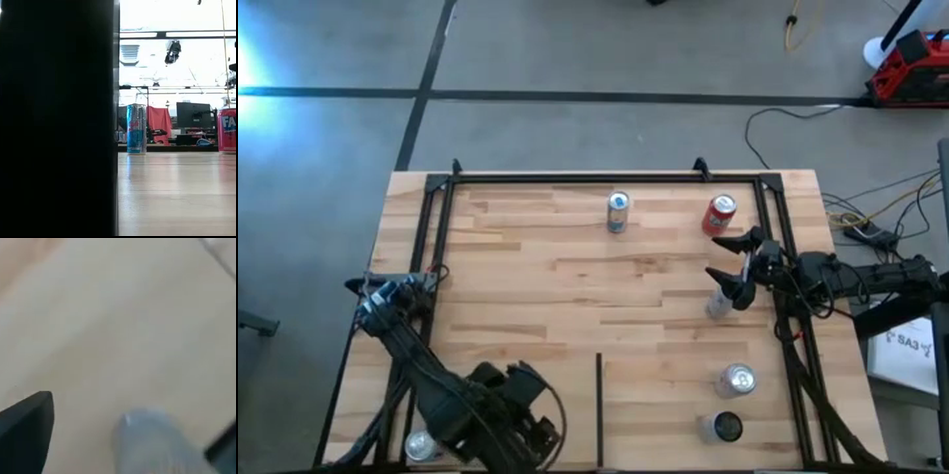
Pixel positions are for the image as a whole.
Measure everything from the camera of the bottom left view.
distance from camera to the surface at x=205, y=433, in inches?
10.9 inches

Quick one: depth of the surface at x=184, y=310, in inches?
10.7 inches

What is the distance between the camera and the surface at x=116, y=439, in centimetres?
25.7 centimetres

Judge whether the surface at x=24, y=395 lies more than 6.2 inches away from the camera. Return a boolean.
True

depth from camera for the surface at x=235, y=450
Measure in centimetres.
32.6 centimetres

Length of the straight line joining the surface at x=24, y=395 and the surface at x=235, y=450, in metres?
0.207 metres

